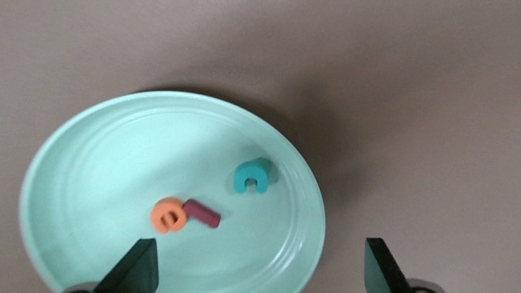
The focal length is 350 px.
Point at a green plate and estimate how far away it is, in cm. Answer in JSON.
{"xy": [101, 154], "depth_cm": 23.3}
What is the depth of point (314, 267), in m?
0.248
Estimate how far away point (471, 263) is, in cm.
29.4
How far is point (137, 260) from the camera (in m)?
0.129
